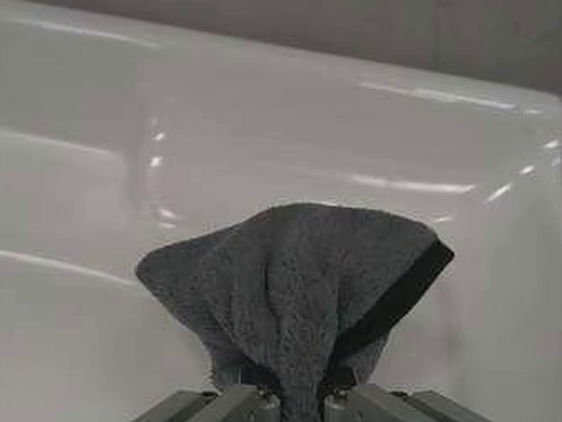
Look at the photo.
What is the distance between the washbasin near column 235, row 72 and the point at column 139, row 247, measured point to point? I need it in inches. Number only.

4.1

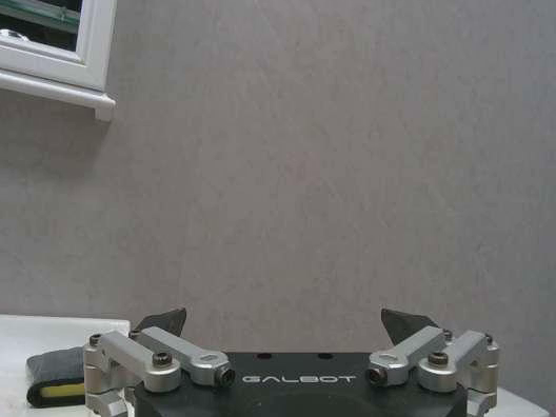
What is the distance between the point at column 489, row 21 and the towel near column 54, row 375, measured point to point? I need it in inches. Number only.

51.9

